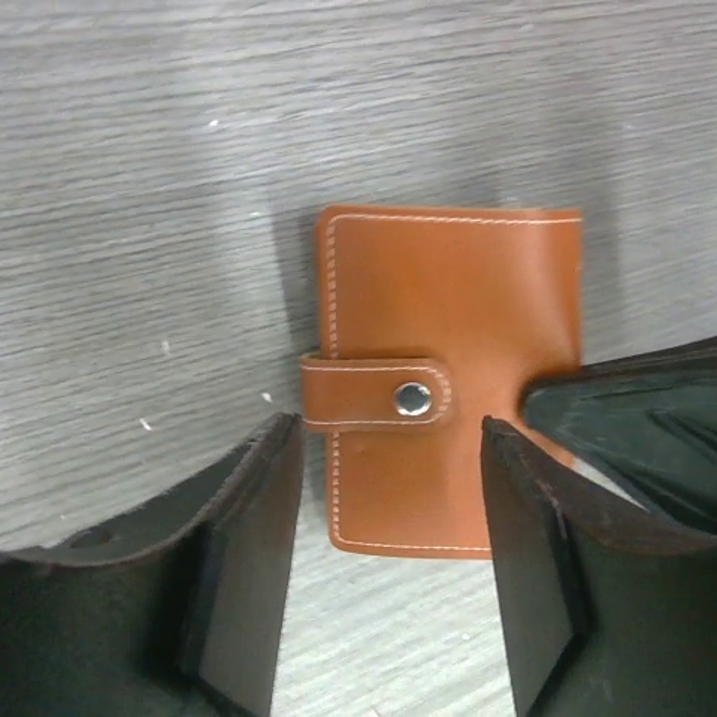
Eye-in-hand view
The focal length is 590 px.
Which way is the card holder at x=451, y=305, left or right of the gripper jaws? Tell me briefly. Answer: Looks like right.
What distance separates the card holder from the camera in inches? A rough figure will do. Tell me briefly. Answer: Estimated at 6 in.
